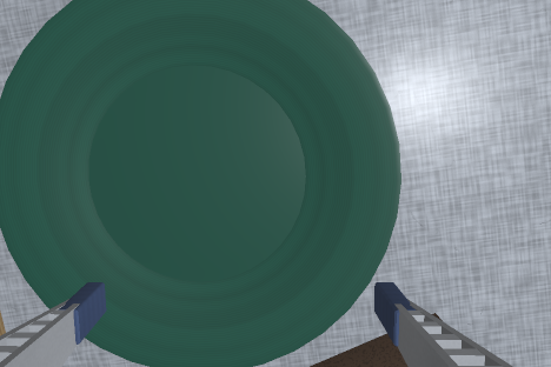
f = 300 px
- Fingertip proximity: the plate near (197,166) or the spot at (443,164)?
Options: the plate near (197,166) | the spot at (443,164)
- the plate near (197,166)
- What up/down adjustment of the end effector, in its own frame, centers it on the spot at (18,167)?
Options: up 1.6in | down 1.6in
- up 1.6in
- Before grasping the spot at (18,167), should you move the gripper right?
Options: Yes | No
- No
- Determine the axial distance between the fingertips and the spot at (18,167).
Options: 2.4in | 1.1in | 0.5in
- 2.4in
